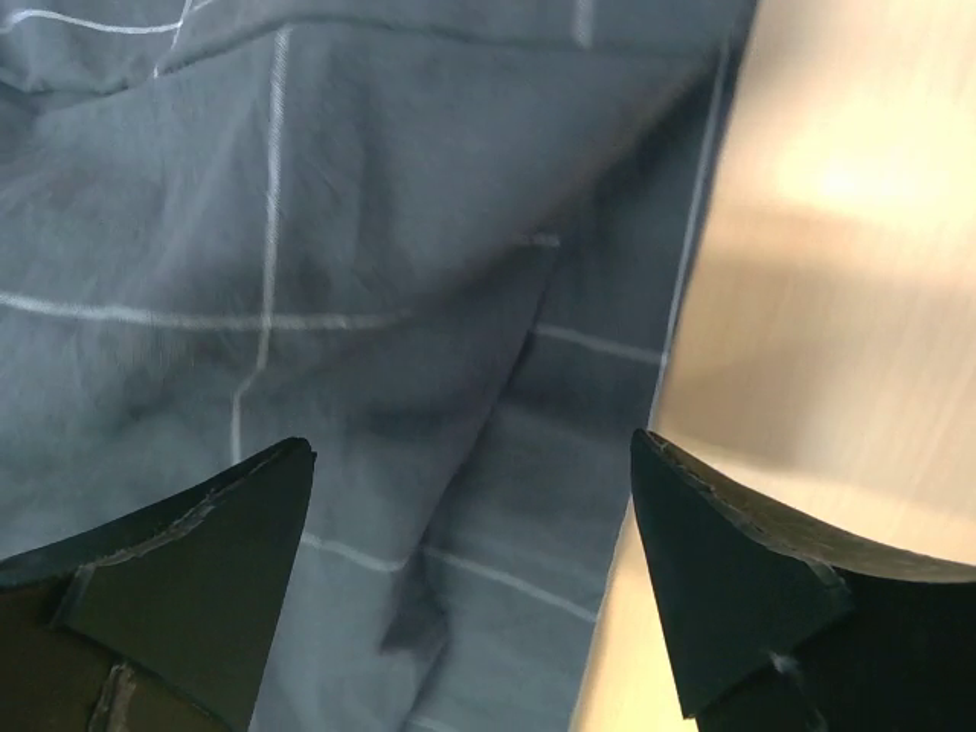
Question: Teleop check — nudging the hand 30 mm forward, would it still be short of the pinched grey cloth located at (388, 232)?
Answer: No

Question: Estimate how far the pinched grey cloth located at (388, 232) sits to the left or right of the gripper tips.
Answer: Probably 15 mm to the left.

